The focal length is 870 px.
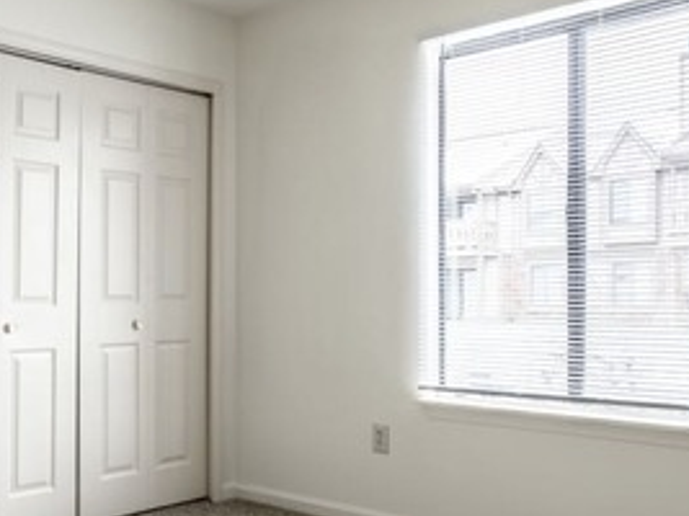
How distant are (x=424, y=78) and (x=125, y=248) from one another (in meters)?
1.52

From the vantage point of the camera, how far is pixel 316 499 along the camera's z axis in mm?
4000

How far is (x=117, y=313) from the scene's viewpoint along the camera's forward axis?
3866 millimetres

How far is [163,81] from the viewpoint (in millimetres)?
4054

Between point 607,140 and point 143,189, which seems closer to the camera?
point 607,140

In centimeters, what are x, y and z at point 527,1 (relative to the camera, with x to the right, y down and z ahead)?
(68, -97, 342)

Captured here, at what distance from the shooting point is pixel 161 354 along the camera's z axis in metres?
4.06

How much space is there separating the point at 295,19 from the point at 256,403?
1.87 meters

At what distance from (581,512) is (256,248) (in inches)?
76.5

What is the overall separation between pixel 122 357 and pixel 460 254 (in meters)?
1.58

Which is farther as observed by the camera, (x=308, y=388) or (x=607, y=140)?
(x=308, y=388)

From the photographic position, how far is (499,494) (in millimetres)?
3415

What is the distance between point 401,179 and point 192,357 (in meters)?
1.37

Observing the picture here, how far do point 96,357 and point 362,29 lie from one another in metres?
1.88

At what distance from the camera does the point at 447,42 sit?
12.1 feet

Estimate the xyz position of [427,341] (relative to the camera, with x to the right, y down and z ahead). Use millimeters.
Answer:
(337, 357, 3708)

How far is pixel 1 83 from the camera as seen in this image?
3407mm

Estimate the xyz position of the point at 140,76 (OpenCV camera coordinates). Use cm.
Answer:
(-95, -84, 394)

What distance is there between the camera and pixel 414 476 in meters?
3.66

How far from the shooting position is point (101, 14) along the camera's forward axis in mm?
3771
